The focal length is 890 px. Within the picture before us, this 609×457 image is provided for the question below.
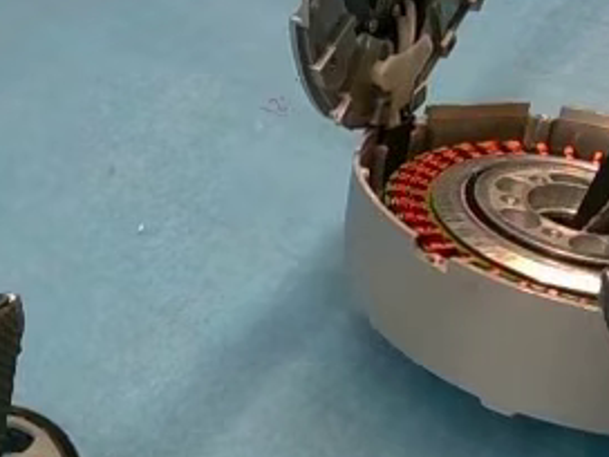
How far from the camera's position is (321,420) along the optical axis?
190 millimetres

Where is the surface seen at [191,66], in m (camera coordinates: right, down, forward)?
(-0.039, -0.056, 0.304)

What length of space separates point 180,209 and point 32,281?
0.045 meters

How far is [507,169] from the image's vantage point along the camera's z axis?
7.76 inches

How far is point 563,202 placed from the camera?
0.611 feet

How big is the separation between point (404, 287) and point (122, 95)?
156 mm

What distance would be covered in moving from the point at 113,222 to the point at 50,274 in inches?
0.94

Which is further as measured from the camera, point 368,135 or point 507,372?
point 368,135

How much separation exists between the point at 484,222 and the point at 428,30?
0.144 ft

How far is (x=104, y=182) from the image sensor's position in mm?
256

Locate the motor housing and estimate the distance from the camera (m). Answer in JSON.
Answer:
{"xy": [563, 299], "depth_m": 0.156}

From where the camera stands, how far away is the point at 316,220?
238 millimetres

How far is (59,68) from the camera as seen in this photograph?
12.22 inches

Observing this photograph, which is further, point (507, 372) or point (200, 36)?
point (200, 36)

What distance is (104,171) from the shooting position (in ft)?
0.857

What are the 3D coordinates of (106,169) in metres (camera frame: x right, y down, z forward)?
(-0.059, -0.018, 0.261)

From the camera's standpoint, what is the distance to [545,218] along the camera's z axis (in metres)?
0.179
